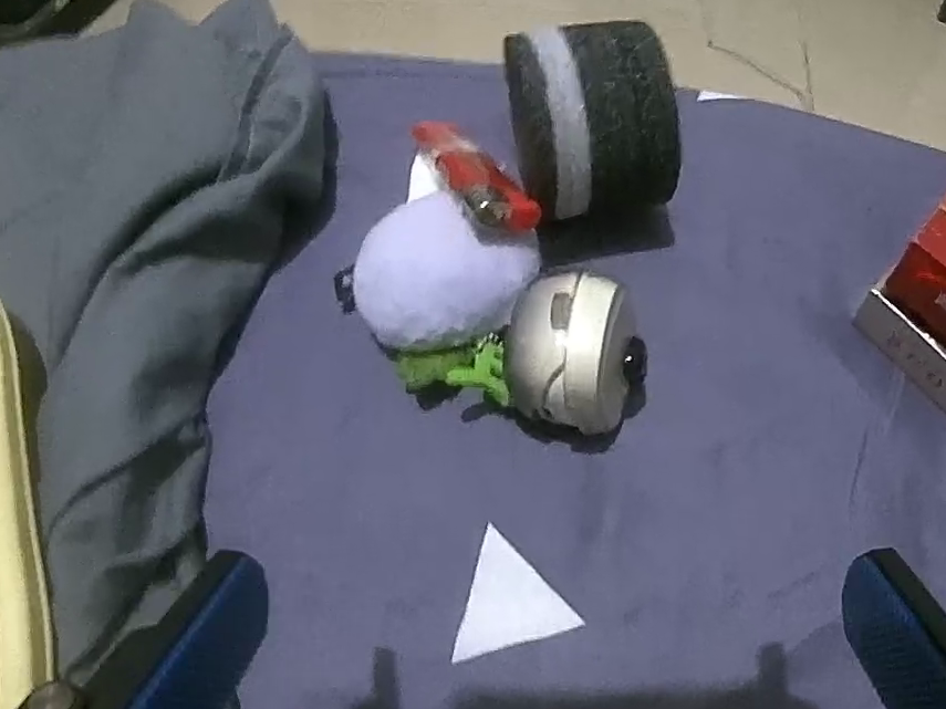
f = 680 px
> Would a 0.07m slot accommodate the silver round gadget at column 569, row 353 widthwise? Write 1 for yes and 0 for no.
1
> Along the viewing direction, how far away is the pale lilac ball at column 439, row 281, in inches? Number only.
8.2
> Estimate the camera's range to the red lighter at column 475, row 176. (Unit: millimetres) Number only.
222
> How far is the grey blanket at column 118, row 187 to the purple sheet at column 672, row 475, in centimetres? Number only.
21.5
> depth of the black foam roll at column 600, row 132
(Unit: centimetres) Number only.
20.2
